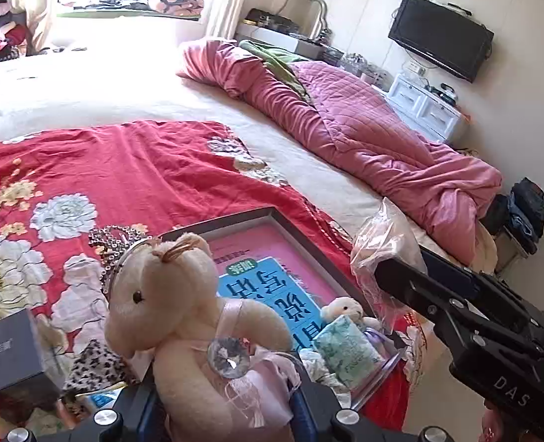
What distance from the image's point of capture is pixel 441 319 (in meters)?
0.13

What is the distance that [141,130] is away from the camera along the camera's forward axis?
61.5 centimetres

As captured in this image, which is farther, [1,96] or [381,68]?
[381,68]

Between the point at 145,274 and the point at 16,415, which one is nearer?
the point at 145,274

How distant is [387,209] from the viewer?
0.626 feet

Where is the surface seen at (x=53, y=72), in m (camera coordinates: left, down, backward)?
(0.826, -0.662, -0.892)

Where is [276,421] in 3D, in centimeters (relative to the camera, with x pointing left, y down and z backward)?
(-0.3, 6.0, -7.7)

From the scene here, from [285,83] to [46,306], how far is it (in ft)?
3.30

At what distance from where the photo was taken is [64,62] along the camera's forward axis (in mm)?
1025

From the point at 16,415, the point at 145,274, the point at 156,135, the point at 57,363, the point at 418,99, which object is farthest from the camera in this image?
the point at 418,99

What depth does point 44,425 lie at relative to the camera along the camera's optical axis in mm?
160

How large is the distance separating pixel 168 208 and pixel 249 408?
414mm

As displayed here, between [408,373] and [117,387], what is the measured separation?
0.39m

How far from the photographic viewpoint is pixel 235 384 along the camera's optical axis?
84 millimetres

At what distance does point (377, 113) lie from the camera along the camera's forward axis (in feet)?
3.17

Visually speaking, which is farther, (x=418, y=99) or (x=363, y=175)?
(x=418, y=99)

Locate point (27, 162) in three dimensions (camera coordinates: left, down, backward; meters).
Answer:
(0.435, -0.135, -0.420)

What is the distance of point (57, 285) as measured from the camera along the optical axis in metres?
0.28

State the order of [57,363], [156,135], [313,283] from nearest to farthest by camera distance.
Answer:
1. [57,363]
2. [313,283]
3. [156,135]

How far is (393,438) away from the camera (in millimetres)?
65

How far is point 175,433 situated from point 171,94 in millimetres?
997

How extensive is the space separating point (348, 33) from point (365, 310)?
287.6cm

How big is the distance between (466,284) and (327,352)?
19.5 centimetres
